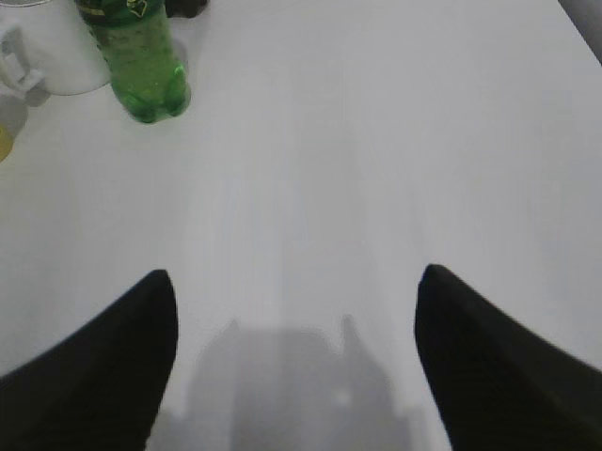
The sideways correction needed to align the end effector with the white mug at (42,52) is 191 millimeters to the left.
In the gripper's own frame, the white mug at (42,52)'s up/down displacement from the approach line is 35 millimeters up.
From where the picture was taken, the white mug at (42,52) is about 357 millimeters away.
